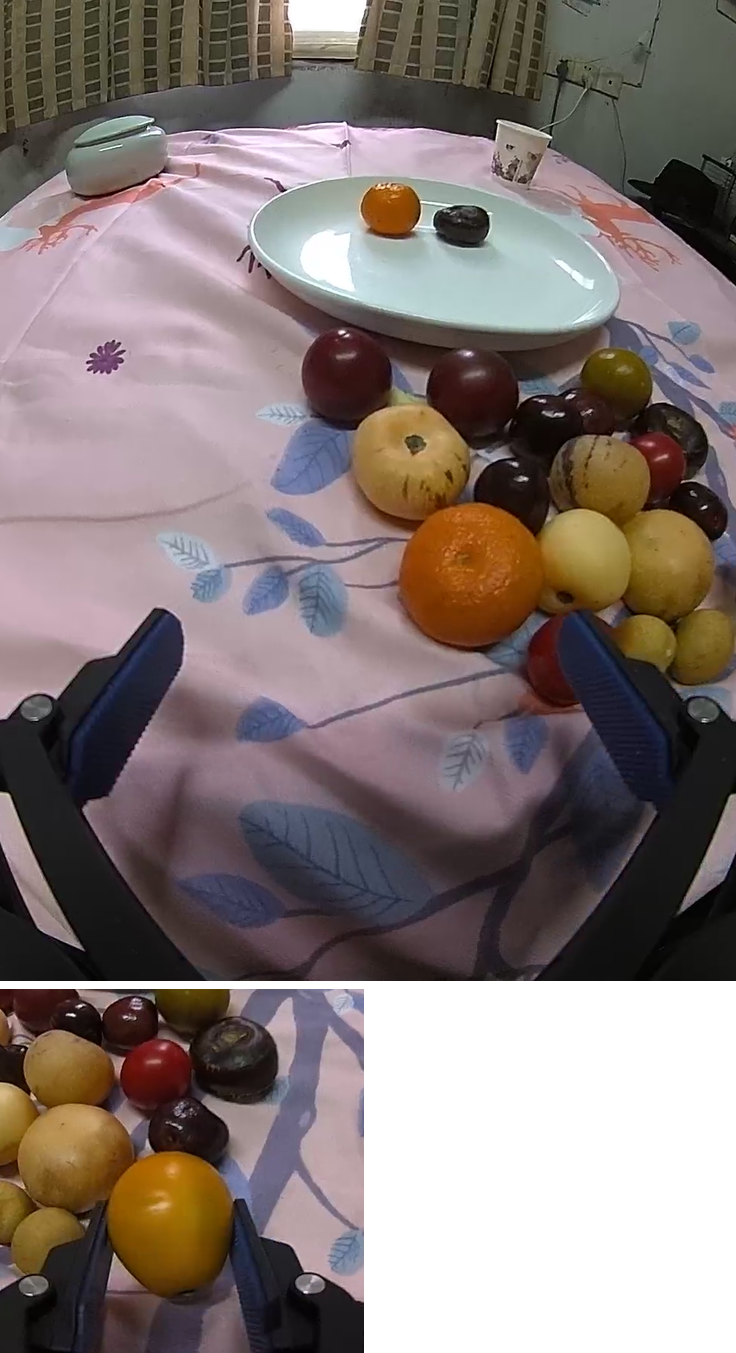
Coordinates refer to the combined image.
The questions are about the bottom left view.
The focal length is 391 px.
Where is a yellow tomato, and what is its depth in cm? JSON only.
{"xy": [169, 1221], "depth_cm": 9.7}
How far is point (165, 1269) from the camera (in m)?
0.10
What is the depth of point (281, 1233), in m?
0.14
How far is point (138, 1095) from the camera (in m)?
0.17
